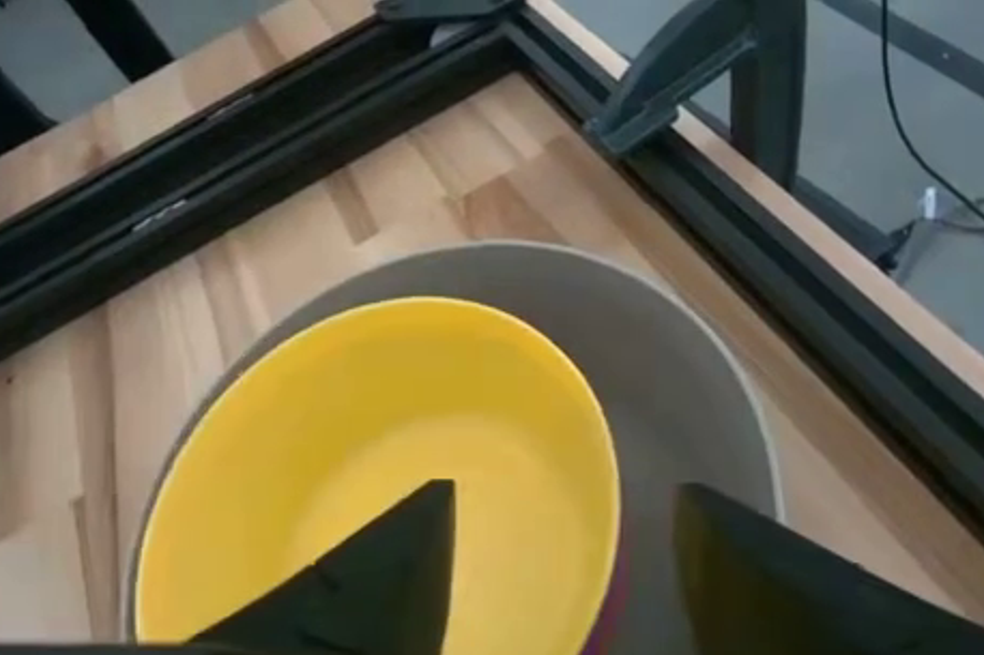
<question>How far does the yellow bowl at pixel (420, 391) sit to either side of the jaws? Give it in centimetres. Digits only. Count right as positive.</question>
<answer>-3.7</answer>
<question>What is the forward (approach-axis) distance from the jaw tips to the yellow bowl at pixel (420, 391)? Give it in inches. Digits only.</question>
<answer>3.5</answer>
